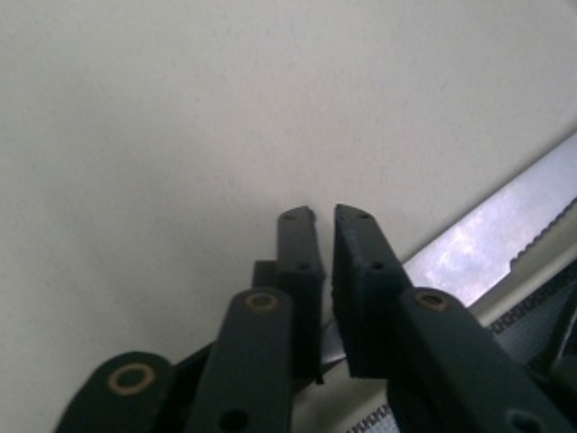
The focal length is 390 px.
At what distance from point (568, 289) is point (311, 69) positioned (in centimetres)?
10.2

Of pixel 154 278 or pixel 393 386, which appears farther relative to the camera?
pixel 154 278

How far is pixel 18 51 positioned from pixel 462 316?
0.542 ft

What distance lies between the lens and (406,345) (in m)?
0.07

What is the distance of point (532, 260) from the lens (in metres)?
0.11

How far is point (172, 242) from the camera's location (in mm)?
129

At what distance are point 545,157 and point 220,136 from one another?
0.10 meters

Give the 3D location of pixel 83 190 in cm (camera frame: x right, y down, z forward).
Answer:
(-7.0, -0.9, 13.3)

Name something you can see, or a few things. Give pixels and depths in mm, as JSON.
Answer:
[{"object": "knife", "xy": [525, 211], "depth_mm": 116}, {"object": "tray", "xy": [87, 136], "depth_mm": 135}]

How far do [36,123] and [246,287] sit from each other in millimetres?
94

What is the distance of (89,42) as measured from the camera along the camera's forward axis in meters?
0.14

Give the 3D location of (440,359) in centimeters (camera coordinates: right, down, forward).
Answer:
(2.2, 2.1, 5.6)

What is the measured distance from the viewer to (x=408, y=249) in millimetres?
121

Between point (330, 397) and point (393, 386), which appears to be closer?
point (393, 386)

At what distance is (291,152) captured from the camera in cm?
12.7

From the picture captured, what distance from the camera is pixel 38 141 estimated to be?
0.447 feet

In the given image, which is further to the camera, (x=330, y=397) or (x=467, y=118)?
(x=467, y=118)

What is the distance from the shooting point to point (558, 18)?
12.1cm
